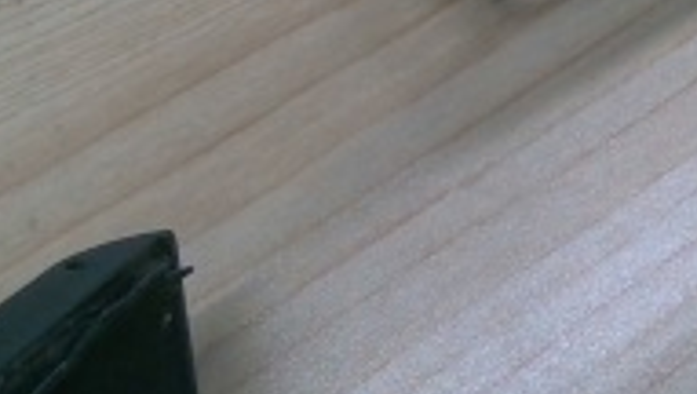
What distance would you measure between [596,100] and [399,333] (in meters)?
0.045

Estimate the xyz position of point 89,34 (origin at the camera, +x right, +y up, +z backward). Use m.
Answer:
(-0.039, 0.025, -0.133)

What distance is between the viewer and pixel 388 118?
117mm

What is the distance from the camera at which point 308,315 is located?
10.5 centimetres

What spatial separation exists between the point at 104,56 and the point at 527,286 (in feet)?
0.244

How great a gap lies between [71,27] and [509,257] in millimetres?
79

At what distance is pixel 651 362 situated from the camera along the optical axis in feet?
0.308

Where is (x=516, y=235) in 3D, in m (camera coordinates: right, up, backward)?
(0.023, -0.005, -0.105)

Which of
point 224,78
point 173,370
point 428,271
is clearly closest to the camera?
point 173,370

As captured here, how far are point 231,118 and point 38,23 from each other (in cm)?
3.8

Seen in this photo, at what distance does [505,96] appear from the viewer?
11.6 cm

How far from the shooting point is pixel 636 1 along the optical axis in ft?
0.396

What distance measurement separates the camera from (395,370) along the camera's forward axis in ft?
0.326

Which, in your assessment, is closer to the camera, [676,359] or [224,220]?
[676,359]

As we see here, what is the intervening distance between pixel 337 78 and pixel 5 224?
0.164ft

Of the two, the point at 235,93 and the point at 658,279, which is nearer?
the point at 658,279

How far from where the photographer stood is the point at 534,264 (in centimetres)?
10.3

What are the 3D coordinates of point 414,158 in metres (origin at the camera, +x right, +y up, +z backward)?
(0.010, 0.005, -0.113)

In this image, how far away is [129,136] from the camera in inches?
4.83

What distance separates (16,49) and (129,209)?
0.120 feet

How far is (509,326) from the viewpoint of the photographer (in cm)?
9.9

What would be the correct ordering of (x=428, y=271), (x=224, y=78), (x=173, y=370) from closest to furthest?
(x=173, y=370) → (x=428, y=271) → (x=224, y=78)
